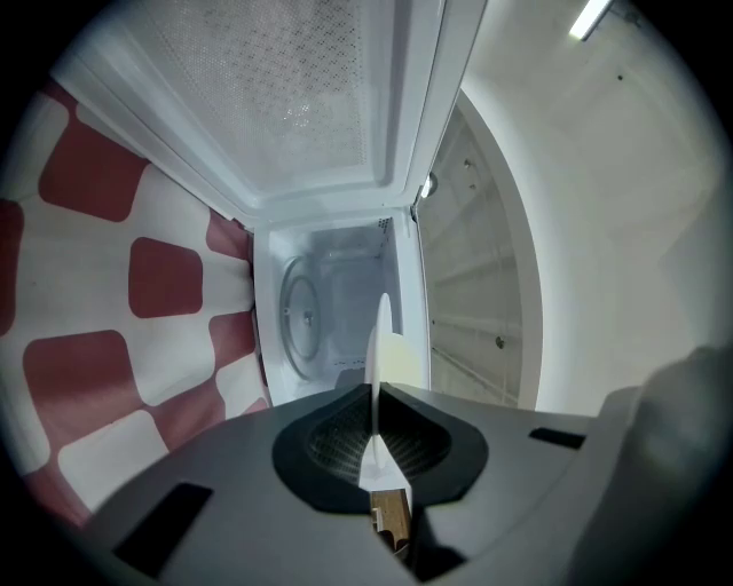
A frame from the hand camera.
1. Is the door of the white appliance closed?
No, the door is open.
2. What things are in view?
open microwave, turntable, red and white checkered surface, gripper, thin white object in the gripper, white wall, light
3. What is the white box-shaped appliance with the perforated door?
a microwave oven
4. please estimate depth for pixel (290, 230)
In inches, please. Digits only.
9.0
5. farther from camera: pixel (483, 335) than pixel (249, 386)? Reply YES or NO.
YES
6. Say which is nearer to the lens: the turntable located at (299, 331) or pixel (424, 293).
pixel (424, 293)
